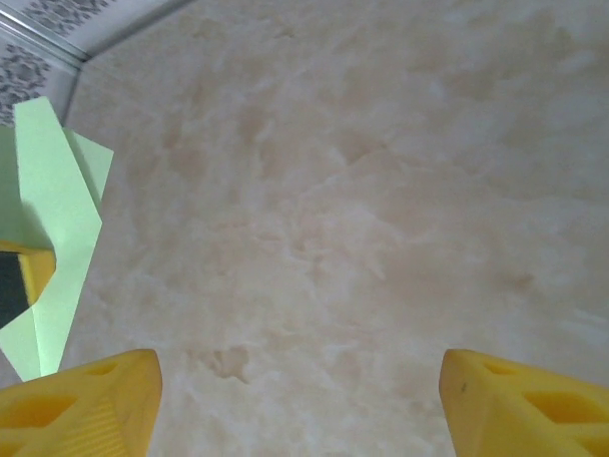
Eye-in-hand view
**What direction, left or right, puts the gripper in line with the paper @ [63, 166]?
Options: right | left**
left

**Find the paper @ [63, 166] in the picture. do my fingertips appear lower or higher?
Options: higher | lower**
lower

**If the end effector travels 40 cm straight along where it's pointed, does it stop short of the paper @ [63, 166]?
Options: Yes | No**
No

